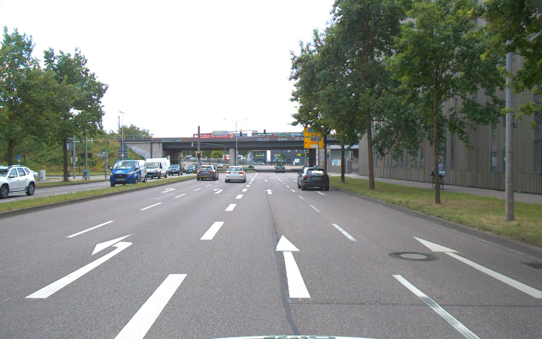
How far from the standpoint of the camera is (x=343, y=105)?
27.5 metres

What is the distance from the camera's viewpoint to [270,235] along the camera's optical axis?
10.0m

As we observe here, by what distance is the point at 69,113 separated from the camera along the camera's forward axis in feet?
143

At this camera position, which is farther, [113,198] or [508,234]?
[113,198]

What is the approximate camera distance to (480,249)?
871 cm

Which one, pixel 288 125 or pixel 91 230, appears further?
pixel 288 125

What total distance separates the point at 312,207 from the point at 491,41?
9021 mm

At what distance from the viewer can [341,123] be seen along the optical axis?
28.3 meters

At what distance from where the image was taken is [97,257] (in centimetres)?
751

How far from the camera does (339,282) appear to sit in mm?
6106

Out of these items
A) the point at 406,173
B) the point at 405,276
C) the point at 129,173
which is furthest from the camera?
the point at 406,173

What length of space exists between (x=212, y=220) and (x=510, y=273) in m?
7.87

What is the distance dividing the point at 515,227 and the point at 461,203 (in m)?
6.24

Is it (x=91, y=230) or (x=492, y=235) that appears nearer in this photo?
(x=492, y=235)

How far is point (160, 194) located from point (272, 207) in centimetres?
906

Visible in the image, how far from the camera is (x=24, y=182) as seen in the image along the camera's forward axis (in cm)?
2517

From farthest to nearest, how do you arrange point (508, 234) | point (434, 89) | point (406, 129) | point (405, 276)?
point (406, 129)
point (434, 89)
point (508, 234)
point (405, 276)

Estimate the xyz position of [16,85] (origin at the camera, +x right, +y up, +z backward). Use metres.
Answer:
(-19.14, 5.74, -33.66)

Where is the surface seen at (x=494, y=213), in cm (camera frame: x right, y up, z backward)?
(639, -129, -1328)

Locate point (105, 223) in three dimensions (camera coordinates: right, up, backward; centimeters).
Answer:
(-439, -140, -1174)

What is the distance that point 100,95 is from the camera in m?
45.6

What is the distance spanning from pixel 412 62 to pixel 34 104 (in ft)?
101

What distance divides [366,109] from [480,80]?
29.1 ft
